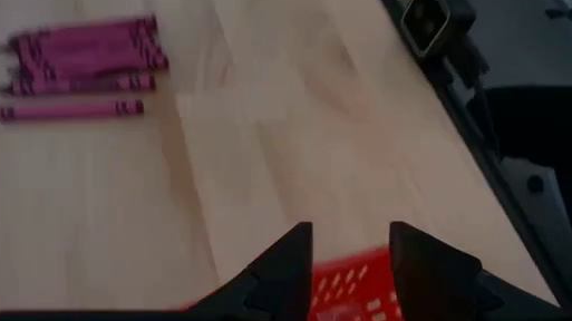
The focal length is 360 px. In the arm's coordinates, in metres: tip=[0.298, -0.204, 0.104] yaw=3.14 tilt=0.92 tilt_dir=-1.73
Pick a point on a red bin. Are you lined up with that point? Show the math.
Red bin: at (350, 314)
Going straight down, the gripper lands at: (305, 313)
Offset right in the picture ≈ 0.025 m
Offset up in the picture ≈ 0.000 m
Picture right, in the arm's axes = (cos(yaw), sin(yaw)) = (cos(3.14), sin(3.14)) = (-1.000, 0.002)
Picture up, in the arm's axes = (-sin(yaw), cos(yaw)) = (-0.002, -1.000)
Move = offset right · picture right + offset up · picture up = 0.025 · (-1.000, 0.002) + 0.000 · (-0.002, -1.000) = (-0.025, 0.000) m
New position = tip + move = (0.298, -0.204) + (-0.025, 0.000) = (0.273, -0.204) m
Distance to move = √((-0.025)² + 0.000²) = 0.025 m
Lined up (within 0.02 m)? 0.025 ≥ 0.02, so no
